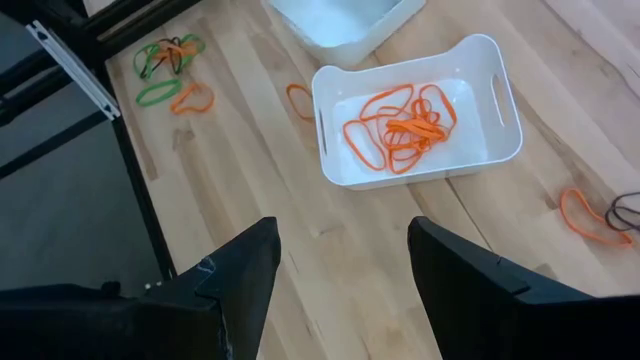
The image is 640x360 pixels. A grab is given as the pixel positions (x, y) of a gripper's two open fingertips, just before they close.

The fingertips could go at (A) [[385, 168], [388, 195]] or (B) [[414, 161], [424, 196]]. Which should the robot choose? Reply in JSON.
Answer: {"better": "B", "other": "blocked"}

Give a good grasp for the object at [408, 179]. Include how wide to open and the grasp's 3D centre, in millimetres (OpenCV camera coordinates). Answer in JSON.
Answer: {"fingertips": [[424, 167], [428, 188]], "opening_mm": 25, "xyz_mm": [125, -1, 375]}

